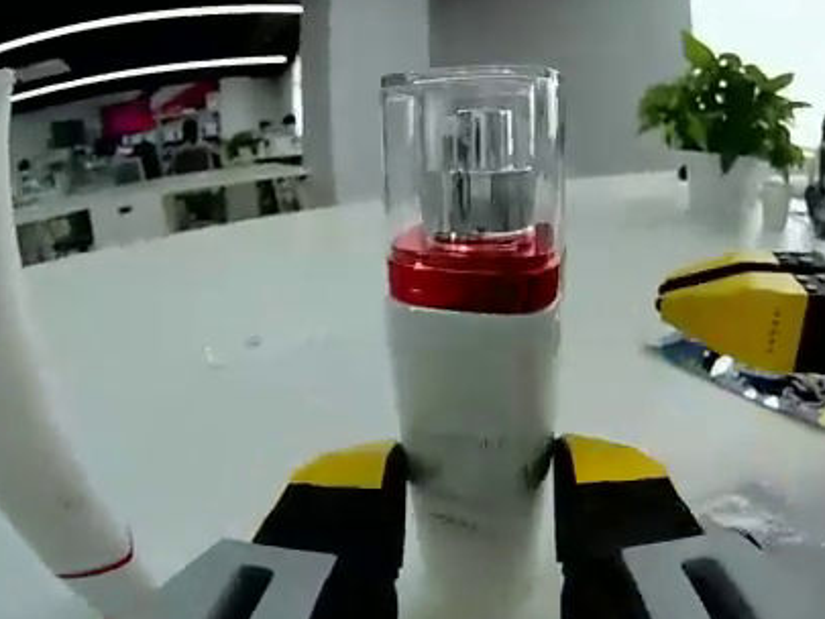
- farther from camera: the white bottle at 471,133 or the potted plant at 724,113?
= potted plant
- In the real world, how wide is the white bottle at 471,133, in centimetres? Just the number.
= 3.8
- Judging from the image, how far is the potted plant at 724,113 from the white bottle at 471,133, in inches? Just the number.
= 33.3
